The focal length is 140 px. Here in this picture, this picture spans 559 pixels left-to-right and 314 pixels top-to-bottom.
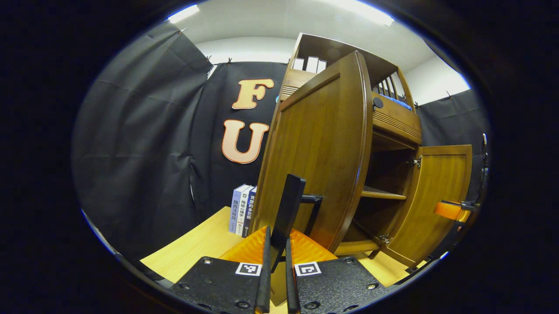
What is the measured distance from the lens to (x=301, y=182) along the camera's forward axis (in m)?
0.11

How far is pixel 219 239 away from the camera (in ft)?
1.51

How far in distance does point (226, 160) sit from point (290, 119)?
2.630 ft

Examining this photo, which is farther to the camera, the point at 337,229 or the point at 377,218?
the point at 377,218

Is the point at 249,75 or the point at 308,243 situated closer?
the point at 308,243

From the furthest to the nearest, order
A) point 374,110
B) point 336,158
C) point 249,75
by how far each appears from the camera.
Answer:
1. point 249,75
2. point 374,110
3. point 336,158

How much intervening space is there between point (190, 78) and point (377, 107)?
3.740ft

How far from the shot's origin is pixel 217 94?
3.086 feet

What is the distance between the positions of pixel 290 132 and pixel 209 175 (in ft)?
3.05

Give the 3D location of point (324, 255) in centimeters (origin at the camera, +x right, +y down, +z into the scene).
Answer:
(3.3, 7.8, 7.4)

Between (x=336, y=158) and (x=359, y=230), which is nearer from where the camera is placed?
(x=336, y=158)

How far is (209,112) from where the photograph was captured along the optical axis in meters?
0.92

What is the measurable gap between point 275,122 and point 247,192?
0.36 meters

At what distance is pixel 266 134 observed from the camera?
3.037 feet

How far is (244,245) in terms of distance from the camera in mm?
90

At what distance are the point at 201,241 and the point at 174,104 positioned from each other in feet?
2.90

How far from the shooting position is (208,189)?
99.4 cm

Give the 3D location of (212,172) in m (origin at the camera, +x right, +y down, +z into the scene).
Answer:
(-0.509, 0.111, 0.993)

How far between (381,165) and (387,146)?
0.520 feet

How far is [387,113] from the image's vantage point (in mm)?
339

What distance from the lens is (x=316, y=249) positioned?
83 mm

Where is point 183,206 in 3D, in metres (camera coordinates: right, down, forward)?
(-0.688, 0.388, 0.788)

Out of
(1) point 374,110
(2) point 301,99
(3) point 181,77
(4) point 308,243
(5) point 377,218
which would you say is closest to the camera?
(4) point 308,243
